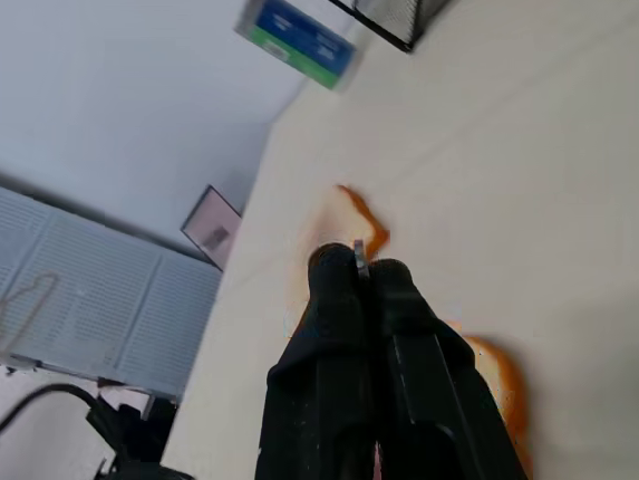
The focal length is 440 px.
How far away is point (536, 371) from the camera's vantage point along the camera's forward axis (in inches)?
6.42

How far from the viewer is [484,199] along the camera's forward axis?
0.231 m

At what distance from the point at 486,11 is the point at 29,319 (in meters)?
1.524

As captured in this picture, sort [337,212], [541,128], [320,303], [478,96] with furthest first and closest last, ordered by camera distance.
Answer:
[337,212]
[478,96]
[541,128]
[320,303]

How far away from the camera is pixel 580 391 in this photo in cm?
14.6

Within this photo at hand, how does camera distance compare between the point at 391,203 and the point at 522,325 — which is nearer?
the point at 522,325

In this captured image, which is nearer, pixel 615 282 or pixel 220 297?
pixel 615 282

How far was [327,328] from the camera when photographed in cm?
6.7

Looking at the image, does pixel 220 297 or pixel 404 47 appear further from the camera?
pixel 220 297

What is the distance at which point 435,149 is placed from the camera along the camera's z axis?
0.970 ft

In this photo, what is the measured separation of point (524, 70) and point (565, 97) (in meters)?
0.045

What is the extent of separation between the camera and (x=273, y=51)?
532 mm

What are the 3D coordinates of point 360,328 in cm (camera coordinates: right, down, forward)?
(0.6, 1.4, 6.8)

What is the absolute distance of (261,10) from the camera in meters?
0.501

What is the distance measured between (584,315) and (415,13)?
14.20 inches

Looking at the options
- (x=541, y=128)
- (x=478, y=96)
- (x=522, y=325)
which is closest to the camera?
(x=522, y=325)

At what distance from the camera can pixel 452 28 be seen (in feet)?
1.148

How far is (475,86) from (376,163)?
0.110m

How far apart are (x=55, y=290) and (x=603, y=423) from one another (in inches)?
62.56

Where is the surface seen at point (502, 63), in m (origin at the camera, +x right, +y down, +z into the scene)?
(0.111, -0.107, 0.268)

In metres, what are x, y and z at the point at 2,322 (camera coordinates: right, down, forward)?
(-0.976, 0.253, 1.323)

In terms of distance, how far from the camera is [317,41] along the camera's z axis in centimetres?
52.1

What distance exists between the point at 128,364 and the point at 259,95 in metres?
1.063
